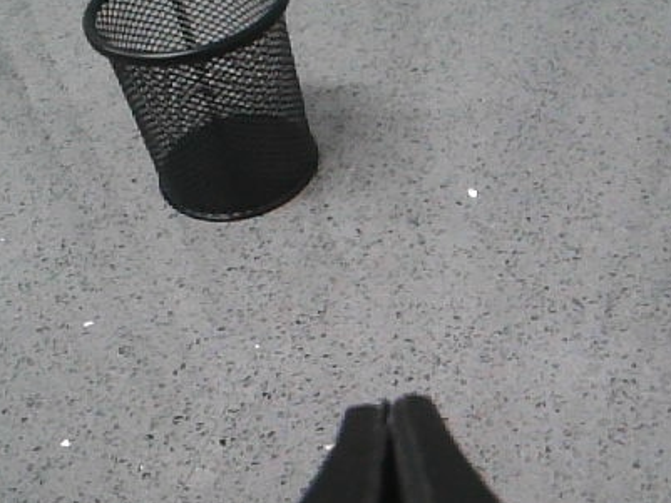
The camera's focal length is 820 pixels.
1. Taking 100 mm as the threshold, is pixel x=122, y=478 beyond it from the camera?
Yes
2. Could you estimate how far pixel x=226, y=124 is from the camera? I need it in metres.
I'd estimate 0.359 m.
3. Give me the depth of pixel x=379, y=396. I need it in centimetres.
About 31.6 cm from the camera.
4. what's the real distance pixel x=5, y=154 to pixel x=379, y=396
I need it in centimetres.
About 26.7 cm.
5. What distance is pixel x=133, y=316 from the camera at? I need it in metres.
0.365 m, roughly.
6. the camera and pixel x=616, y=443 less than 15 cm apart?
No
